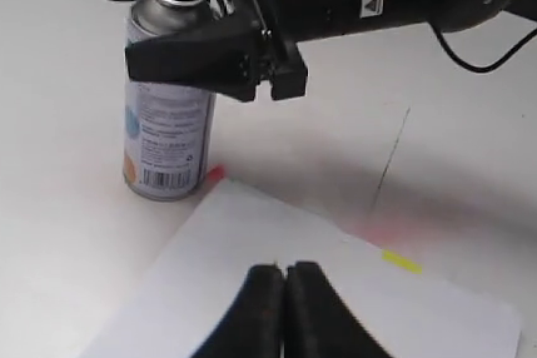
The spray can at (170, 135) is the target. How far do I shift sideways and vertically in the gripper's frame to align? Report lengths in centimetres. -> 7.2 centimetres left, 4.8 centimetres down.
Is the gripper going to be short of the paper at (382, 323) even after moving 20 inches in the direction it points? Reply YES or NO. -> NO.
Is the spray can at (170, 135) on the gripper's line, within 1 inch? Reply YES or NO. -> NO.
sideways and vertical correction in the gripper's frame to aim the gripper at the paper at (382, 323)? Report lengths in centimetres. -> 6.5 centimetres right, 16.3 centimetres down.
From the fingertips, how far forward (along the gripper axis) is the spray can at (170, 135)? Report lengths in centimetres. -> 27.9 centimetres.
